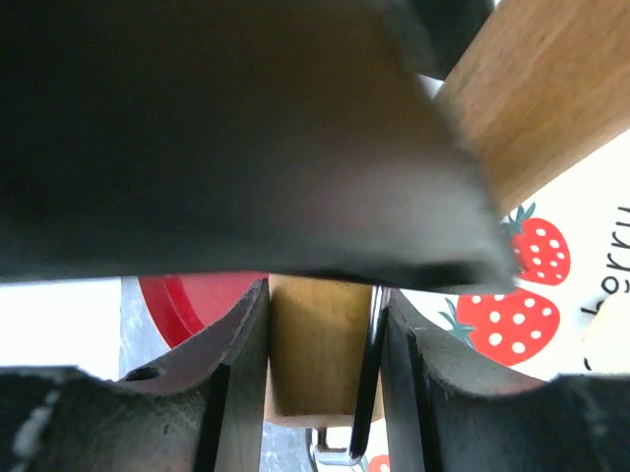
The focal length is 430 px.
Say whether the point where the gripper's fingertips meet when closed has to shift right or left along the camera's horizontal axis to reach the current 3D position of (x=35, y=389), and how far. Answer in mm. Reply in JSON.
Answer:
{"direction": "left", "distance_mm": 28}

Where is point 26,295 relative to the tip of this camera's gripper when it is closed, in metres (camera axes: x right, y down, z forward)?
(-0.351, 0.053, 0.373)

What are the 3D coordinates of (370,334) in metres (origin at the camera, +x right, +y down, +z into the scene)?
(0.017, 0.029, 0.125)

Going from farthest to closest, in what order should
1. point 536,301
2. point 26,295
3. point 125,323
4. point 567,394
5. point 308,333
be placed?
1. point 125,323
2. point 26,295
3. point 536,301
4. point 308,333
5. point 567,394

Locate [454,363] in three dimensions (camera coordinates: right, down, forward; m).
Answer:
(0.026, 0.024, 0.079)

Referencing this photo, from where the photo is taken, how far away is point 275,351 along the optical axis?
0.13 metres

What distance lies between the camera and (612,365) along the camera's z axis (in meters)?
0.18

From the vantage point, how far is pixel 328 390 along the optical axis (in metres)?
0.12

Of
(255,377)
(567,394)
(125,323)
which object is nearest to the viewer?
(567,394)

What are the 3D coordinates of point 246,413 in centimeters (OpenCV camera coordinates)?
(-1.5, 4.0, 9.6)

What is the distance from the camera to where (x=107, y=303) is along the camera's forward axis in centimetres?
58.7

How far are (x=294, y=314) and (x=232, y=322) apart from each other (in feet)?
0.09

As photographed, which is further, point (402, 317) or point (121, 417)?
point (402, 317)

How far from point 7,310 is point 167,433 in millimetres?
572

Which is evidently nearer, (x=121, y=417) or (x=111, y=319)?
(x=121, y=417)

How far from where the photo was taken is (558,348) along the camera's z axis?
20.2 cm

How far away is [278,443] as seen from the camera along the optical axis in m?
0.36

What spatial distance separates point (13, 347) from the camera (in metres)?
0.52

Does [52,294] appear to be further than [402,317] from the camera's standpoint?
Yes

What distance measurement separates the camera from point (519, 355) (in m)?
0.21

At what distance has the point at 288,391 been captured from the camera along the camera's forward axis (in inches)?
4.94

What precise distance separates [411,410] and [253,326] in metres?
0.04

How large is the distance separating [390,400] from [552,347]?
13.0 centimetres

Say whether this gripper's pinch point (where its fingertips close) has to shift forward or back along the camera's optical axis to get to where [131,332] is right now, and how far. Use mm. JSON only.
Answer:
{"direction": "forward", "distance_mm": 417}

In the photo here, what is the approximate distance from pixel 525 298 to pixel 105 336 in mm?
557

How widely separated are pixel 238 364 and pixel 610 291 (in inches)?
7.00

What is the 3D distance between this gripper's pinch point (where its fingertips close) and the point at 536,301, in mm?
123
